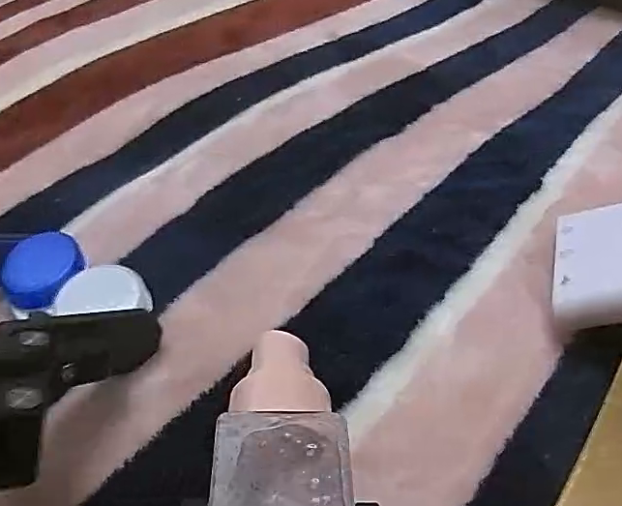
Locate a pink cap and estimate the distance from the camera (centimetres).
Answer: (281, 380), 12.9 centimeters
